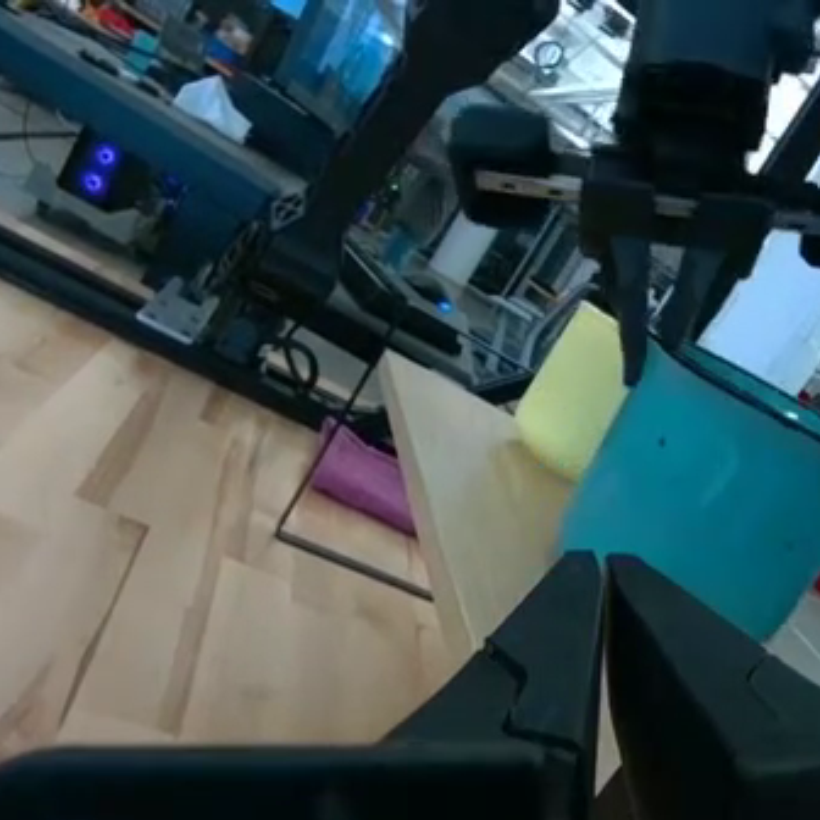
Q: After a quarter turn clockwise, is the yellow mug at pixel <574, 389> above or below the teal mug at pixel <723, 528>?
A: Above.
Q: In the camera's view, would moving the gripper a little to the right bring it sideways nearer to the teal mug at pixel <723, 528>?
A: Yes.
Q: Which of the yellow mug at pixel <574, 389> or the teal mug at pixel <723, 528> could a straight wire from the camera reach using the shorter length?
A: The teal mug.
